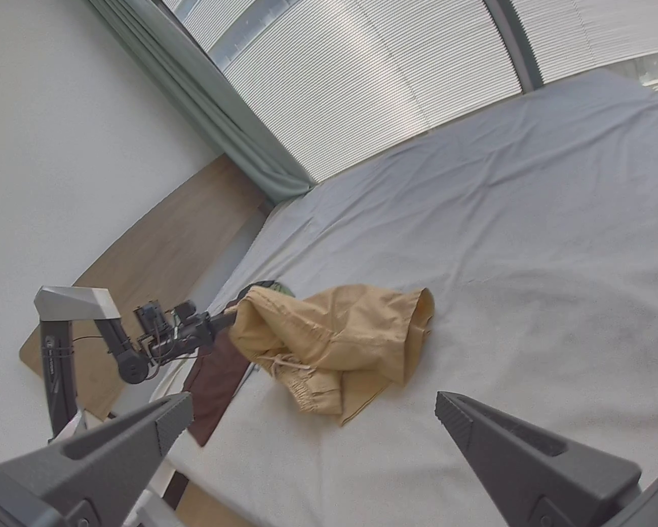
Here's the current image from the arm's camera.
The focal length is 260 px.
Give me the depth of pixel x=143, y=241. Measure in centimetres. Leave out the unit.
99.1
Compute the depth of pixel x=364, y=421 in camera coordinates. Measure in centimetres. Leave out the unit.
38.0
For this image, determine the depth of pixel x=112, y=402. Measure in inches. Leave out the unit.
27.9
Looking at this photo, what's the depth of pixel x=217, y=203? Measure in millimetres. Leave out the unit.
1363
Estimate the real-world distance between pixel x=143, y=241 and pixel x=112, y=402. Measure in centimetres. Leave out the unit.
67.5
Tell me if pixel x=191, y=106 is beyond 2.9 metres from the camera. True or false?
False.
